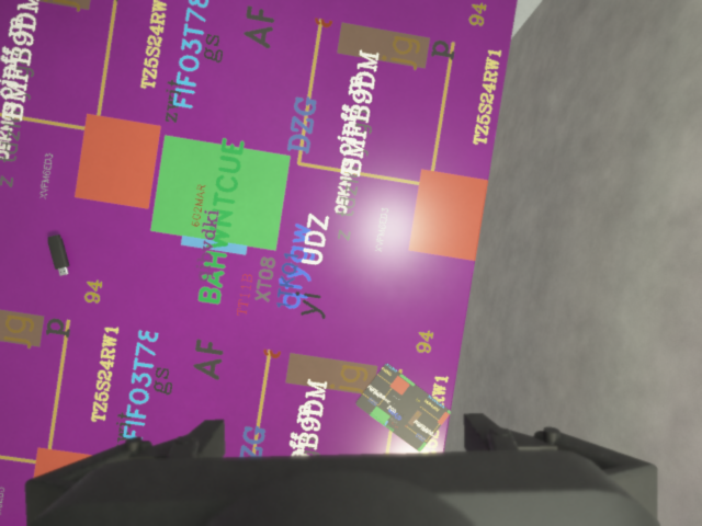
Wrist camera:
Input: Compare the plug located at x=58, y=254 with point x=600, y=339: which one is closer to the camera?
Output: The plug located at x=58, y=254 is closer to the camera.
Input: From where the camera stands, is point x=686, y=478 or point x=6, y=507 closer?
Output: Looks like point x=686, y=478.
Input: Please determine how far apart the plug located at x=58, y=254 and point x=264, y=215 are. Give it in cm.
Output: About 20.6cm apart.
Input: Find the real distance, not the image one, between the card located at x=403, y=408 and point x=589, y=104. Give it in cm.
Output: The distance is about 51.5cm.
